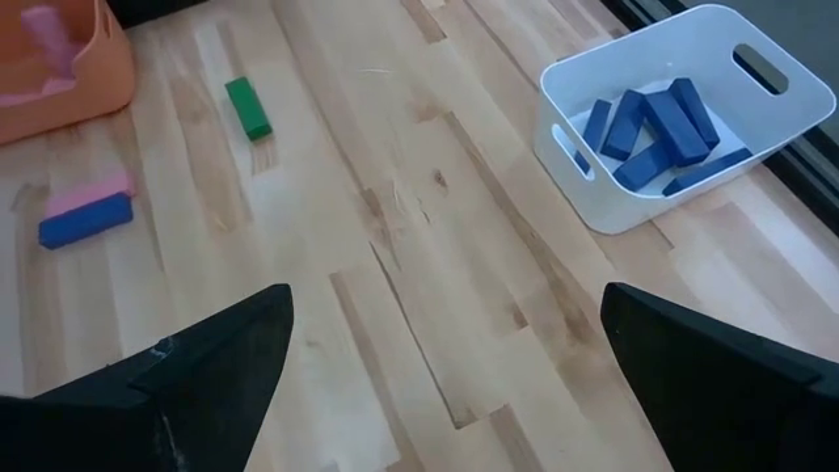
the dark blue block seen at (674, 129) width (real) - 1 inch
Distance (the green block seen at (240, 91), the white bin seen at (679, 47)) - 17 inches
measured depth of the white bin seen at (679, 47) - 15 inches
